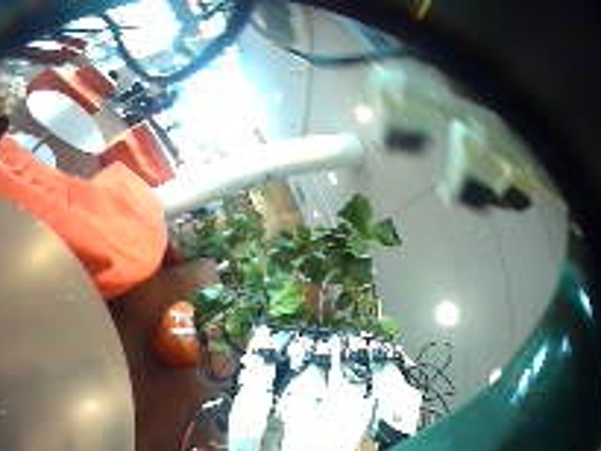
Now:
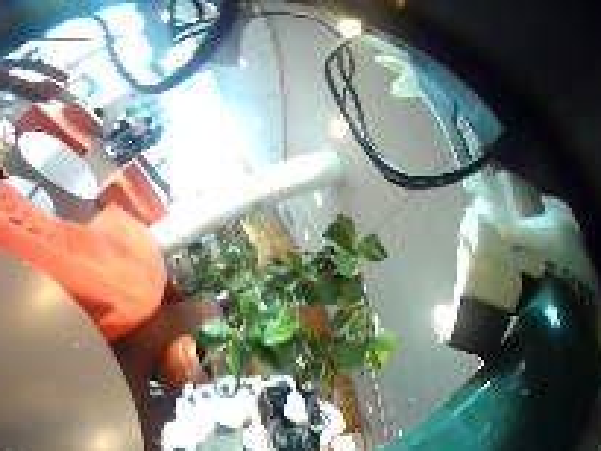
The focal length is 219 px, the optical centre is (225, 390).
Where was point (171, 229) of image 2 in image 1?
[176, 192]
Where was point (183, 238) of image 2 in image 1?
[188, 202]
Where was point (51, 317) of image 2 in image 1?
[44, 269]
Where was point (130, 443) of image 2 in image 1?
[121, 407]
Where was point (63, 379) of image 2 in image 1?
[51, 333]
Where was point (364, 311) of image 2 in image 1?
[370, 296]
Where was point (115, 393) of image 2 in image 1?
[108, 352]
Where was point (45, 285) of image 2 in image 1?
[41, 236]
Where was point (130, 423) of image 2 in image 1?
[122, 386]
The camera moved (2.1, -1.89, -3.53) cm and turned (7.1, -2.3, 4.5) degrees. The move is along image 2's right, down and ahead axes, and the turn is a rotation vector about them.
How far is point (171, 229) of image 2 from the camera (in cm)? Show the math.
Match in image 1: (176, 192)
Lens distortion: too large to triangulate
Estimated depth ~ 235.9 cm
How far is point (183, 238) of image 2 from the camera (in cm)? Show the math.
Match in image 1: (188, 202)
Lens distortion: too large to triangulate
Estimated depth ~ 248.1 cm
